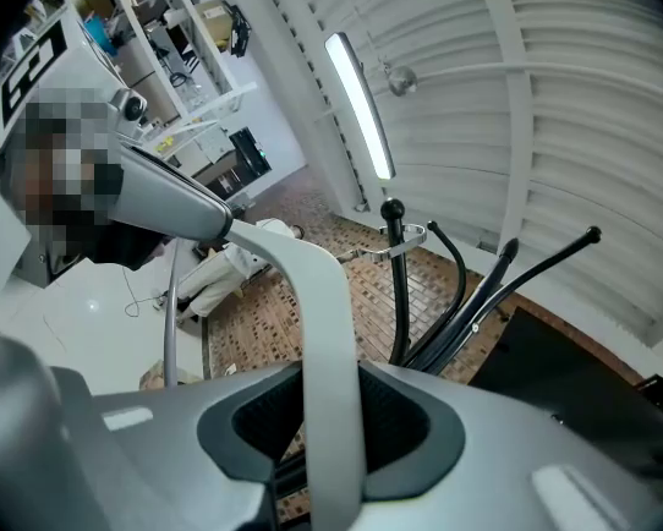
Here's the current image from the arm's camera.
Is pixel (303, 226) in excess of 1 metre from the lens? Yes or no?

yes

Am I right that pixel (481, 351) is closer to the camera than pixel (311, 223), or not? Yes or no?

yes

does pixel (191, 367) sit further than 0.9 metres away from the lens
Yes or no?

yes

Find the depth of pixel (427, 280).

1.29 metres

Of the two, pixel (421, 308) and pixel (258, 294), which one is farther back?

pixel (258, 294)

